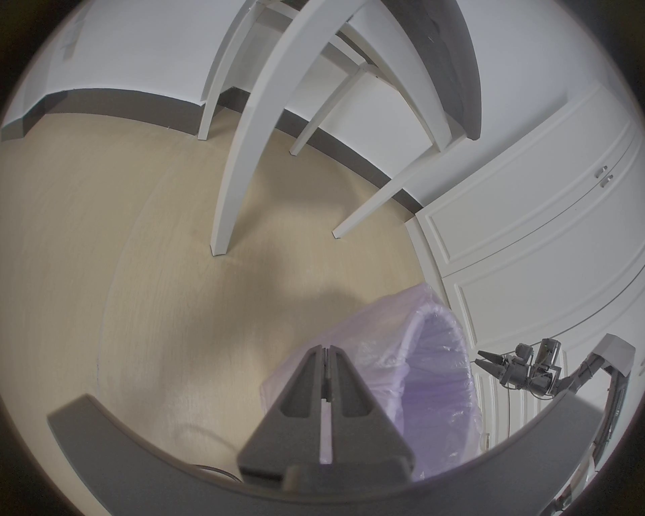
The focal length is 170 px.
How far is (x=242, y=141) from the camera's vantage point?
13.0cm

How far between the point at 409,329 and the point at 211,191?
0.432 metres

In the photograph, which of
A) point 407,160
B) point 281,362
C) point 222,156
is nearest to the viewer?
point 281,362

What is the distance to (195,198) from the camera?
306 millimetres

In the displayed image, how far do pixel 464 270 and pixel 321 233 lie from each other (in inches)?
26.19

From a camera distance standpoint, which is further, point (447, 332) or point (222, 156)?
point (222, 156)

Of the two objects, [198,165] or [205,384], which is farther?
[198,165]

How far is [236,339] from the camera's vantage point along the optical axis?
251mm

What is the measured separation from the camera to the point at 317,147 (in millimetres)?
727

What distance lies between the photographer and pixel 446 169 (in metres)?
0.842

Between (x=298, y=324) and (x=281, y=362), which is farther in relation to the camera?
(x=298, y=324)

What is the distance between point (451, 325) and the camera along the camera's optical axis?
0.187 m

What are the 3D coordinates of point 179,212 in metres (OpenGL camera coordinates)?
(-0.278, 0.091, -0.274)

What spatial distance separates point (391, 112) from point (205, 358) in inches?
39.21

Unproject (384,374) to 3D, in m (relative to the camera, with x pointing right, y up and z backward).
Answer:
(0.036, -0.066, -0.084)

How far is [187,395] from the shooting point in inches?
6.61

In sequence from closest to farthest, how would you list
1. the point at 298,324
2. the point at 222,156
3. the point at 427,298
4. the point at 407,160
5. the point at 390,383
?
the point at 390,383
the point at 427,298
the point at 298,324
the point at 222,156
the point at 407,160

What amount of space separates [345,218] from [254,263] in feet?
1.231

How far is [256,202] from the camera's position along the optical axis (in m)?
0.400

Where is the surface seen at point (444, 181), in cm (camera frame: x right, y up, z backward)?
(80.1, 49.9, -92.9)

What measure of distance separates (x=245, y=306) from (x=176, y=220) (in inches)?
8.34

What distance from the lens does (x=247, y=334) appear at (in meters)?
0.266

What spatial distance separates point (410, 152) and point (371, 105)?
0.337 m
